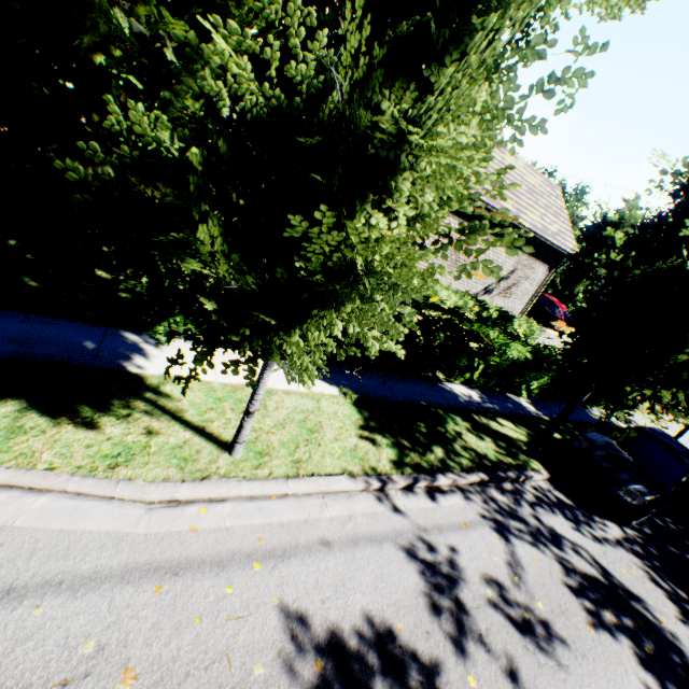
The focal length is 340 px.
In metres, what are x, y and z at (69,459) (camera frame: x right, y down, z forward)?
(-2.92, 1.22, 3.66)

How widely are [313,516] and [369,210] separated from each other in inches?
151

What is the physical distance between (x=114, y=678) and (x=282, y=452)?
8.96ft

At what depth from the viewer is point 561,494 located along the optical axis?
24.8 feet

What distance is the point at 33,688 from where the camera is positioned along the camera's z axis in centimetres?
236

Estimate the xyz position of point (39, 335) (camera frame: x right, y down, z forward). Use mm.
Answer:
(-4378, -131, 4941)

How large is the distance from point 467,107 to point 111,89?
4.66m

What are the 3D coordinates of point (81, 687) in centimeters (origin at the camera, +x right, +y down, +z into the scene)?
(-188, 245, 246)

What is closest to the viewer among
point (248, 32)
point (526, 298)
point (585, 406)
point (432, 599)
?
point (248, 32)

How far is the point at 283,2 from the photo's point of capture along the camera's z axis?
270 cm

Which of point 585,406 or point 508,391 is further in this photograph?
point 585,406

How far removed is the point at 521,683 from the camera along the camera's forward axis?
3783mm

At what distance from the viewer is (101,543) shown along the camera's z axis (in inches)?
127

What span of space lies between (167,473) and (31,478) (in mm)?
1195

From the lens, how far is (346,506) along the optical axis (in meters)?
4.82

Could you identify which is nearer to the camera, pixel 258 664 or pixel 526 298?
pixel 258 664

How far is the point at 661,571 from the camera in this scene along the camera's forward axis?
670 centimetres

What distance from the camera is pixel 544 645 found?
429 cm

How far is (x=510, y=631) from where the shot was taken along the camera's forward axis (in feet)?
14.0

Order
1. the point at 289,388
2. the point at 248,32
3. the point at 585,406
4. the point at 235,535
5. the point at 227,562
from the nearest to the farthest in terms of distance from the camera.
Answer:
the point at 248,32, the point at 227,562, the point at 235,535, the point at 289,388, the point at 585,406

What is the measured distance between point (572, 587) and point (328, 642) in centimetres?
427

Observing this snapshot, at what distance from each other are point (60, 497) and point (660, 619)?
8671 mm
